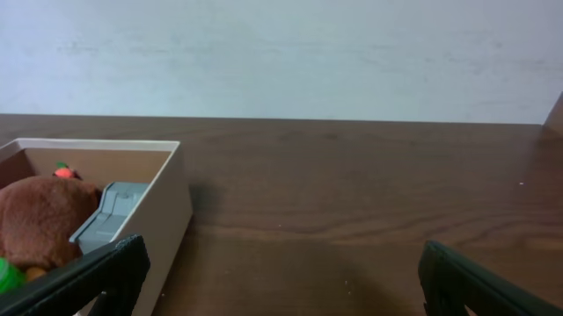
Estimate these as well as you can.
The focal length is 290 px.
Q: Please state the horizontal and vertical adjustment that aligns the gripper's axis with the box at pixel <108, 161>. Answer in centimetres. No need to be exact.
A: left: 19cm and down: 6cm
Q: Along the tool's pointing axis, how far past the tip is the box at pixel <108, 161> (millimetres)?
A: around 210mm
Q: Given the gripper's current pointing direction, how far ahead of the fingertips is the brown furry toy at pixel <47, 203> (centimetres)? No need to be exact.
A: around 14cm
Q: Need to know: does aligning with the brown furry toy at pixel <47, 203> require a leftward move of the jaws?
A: yes
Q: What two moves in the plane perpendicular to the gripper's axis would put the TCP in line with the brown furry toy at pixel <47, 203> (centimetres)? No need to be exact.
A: left: 21cm and down: 7cm
